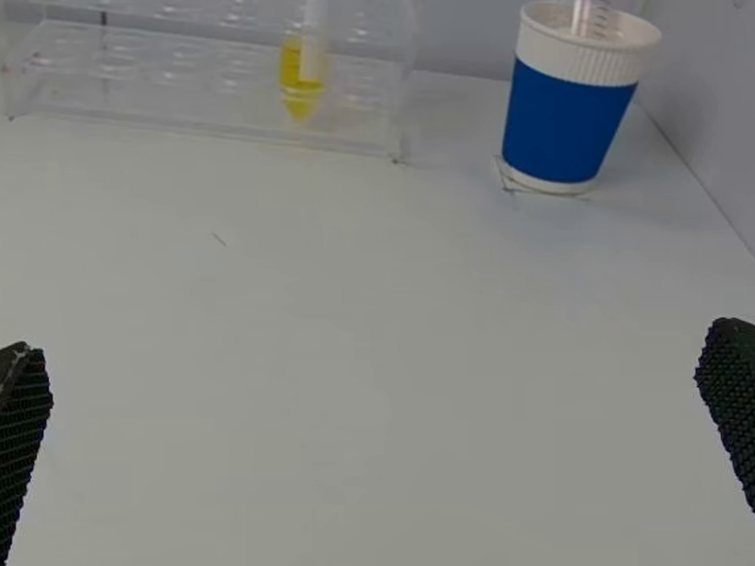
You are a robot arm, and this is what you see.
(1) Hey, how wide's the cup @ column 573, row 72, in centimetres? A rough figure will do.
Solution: 6 centimeters
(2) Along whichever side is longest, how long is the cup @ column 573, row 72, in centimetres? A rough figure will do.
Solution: 9 centimeters
